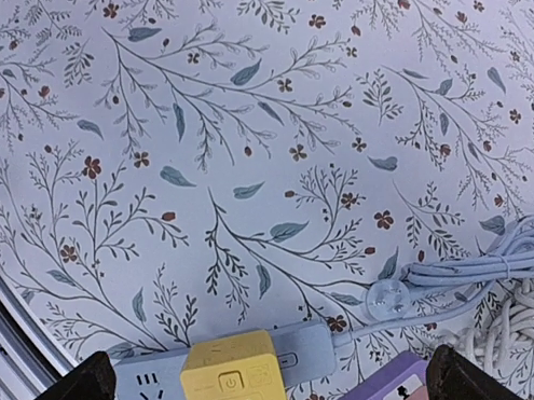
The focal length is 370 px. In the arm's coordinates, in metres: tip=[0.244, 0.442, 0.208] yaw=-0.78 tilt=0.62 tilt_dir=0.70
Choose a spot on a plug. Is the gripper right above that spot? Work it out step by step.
Plug: pixel (233, 386)
Going straight down, the gripper lands at: (254, 297)
Offset right in the image ≈ -0.015 m
Offset up in the image ≈ -0.043 m
Image right, in the arm's axes = (cos(yaw), sin(yaw)) = (cos(-0.78), sin(-0.78)) = (0.711, -0.703)
Image up, in the arm's axes = (-sin(yaw), cos(yaw)) = (0.703, 0.711)
Move = offset right × image right + offset up × image up = -0.015 × (0.711, -0.703) + (-0.043) × (0.703, 0.711) = (-0.041, -0.020) m
Target = tip + move = (0.244, 0.442) + (-0.041, -0.020) = (0.203, 0.422) m
Distance to move = √((-0.041)² + (-0.020)²) = 0.046 m
Lined up (within 0.02 m)? 0.046 ≥ 0.02, so no
